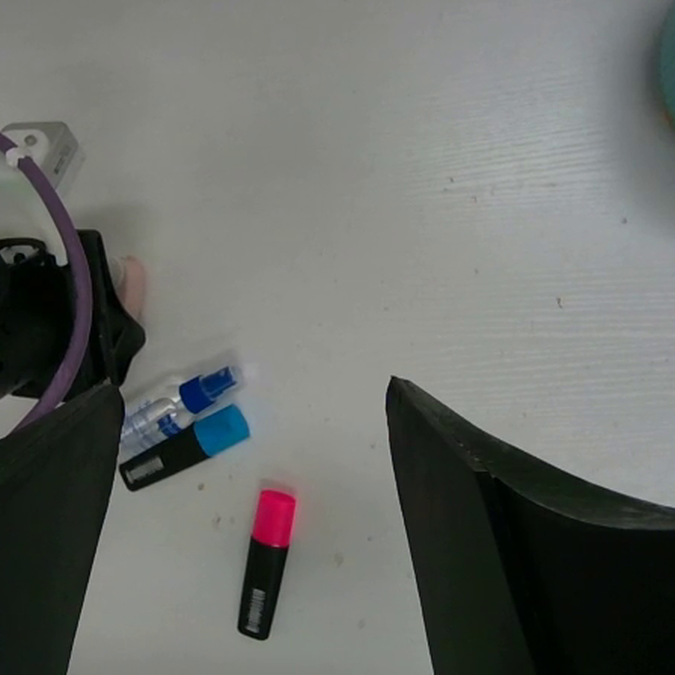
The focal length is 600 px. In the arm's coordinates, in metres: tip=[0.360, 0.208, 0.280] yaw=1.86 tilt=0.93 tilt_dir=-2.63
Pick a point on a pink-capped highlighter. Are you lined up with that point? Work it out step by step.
Pink-capped highlighter: pixel (276, 505)
Going straight down, the gripper lands at: (382, 355)
Gap right in the picture ≈ -0.072 m
Gap up in the picture ≈ -0.101 m
Picture right, in the arm's axes = (cos(yaw), sin(yaw)) = (cos(1.86), sin(1.86)) = (-0.285, 0.958)
Picture up, in the arm's axes = (-sin(yaw), cos(yaw)) = (-0.958, -0.285)
Move = gap right × picture right + gap up × picture up = -0.072 × (-0.285, 0.958) + (-0.101) × (-0.958, -0.285) = (0.117, -0.040) m
New position = tip + move = (0.360, 0.208) + (0.117, -0.040) = (0.477, 0.168) m
Length of the move = √(0.117² + (-0.040)²) = 0.124 m
Lined up (within 0.02 m)? 0.124 ≥ 0.02, so no
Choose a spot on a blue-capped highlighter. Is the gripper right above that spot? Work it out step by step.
Blue-capped highlighter: pixel (213, 434)
Going straight down, the gripper lands at: (382, 355)
Gap right in the picture ≈ -0.115 m
Gap up in the picture ≈ -0.053 m
Picture right, in the arm's axes = (cos(yaw), sin(yaw)) = (cos(1.86), sin(1.86)) = (-0.285, 0.958)
Picture up, in the arm's axes = (-sin(yaw), cos(yaw)) = (-0.958, -0.285)
Move = gap right × picture right + gap up × picture up = -0.115 × (-0.285, 0.958) + (-0.053) × (-0.958, -0.285) = (0.084, -0.095) m
New position = tip + move = (0.360, 0.208) + (0.084, -0.095) = (0.444, 0.113) m
Length of the move = √(0.084² + (-0.095)²) = 0.127 m
Lined up (within 0.02 m)? 0.127 ≥ 0.02, so no
